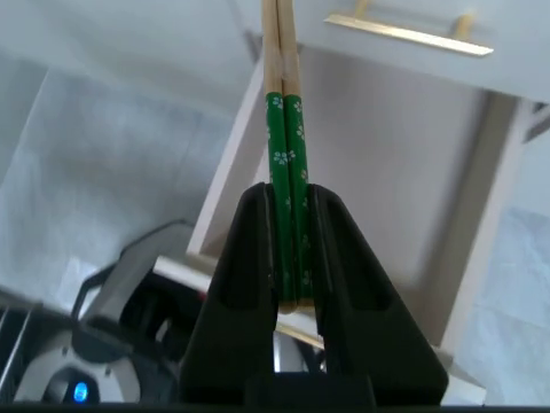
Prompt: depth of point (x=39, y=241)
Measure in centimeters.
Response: 114.3cm

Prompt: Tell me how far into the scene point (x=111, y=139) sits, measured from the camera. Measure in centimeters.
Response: 113.0cm

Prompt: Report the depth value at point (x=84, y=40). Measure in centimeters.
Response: 72.9cm

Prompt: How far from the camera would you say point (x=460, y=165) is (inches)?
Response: 24.6in

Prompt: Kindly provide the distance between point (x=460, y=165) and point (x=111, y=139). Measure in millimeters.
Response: 962mm

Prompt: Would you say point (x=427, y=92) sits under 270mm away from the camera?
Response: no

